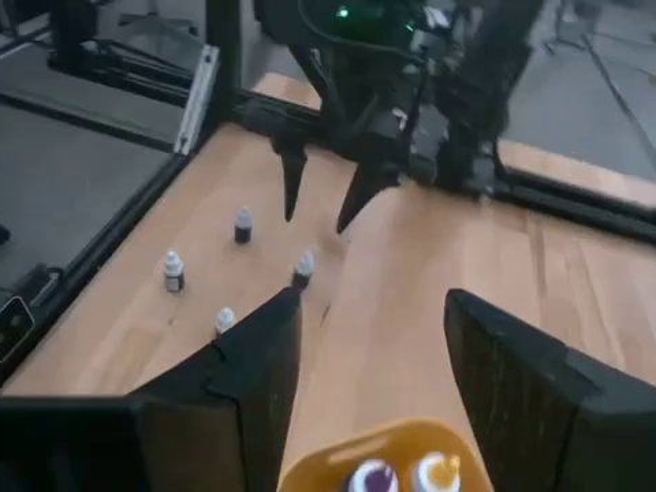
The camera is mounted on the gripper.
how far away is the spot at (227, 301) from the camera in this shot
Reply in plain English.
Along the camera's viewing axis, the spot at (227, 301) is 454 millimeters out.

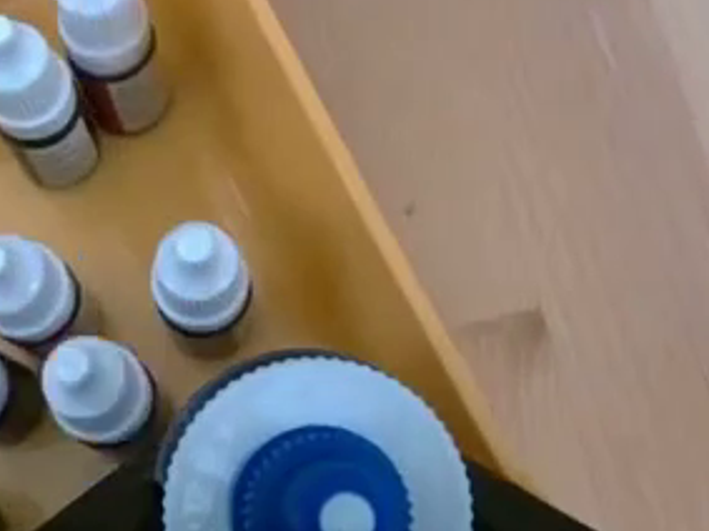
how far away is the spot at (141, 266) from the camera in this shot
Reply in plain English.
Along the camera's viewing axis, the spot at (141, 266) is 172 millimeters out.

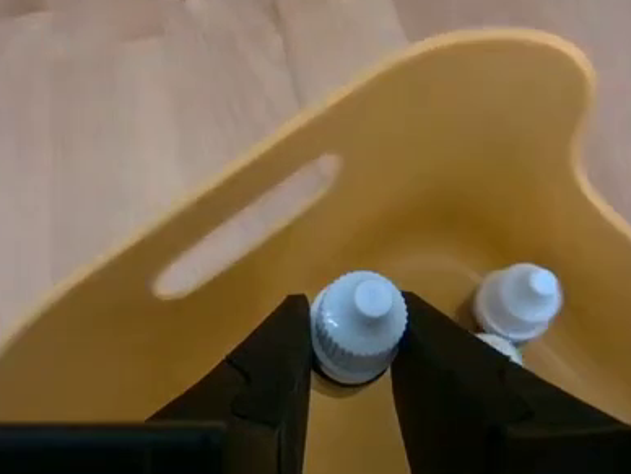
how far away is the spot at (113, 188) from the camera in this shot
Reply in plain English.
Along the camera's viewing axis, the spot at (113, 188) is 169 millimeters out.

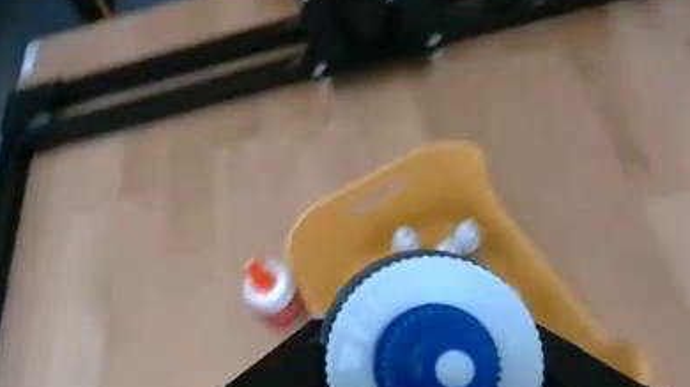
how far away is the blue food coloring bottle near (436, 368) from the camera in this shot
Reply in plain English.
Along the camera's viewing axis, the blue food coloring bottle near (436, 368) is 67 millimeters out.

